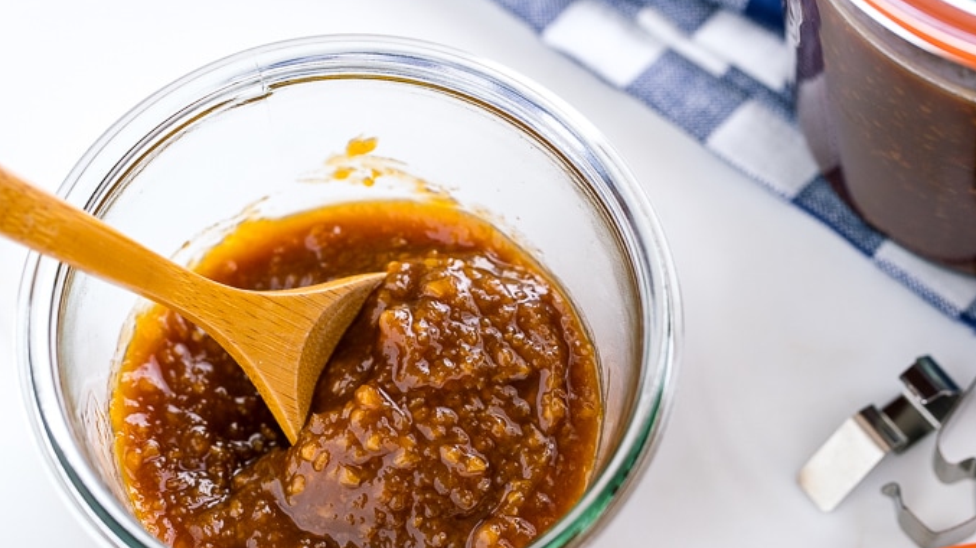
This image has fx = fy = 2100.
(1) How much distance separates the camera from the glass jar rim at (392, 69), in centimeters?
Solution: Estimated at 34.7 cm.
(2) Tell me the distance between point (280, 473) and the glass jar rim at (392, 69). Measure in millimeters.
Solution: Best guess: 70 mm.
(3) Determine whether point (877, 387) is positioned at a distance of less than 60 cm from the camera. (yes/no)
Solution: Yes.
